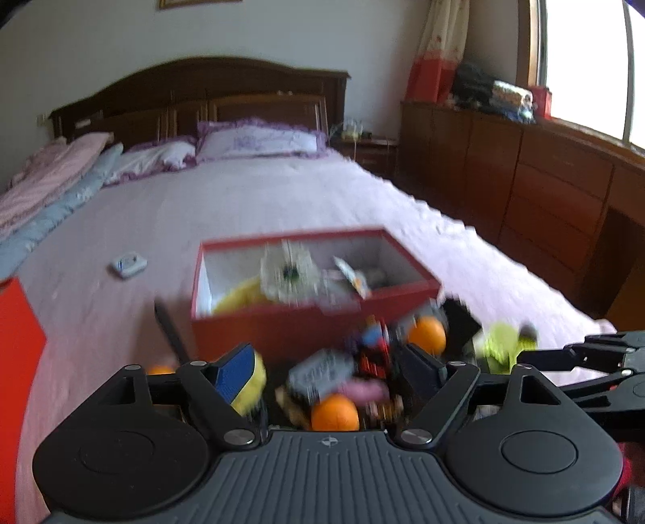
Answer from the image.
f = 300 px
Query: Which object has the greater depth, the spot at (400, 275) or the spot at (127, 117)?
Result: the spot at (127, 117)
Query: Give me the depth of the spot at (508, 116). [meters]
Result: 1.28m
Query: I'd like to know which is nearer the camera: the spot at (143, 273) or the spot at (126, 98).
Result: the spot at (143, 273)
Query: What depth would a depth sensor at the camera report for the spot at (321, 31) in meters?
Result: 1.52m
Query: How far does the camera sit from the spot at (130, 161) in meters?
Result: 1.26m
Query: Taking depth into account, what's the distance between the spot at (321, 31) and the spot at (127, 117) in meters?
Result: 1.37m
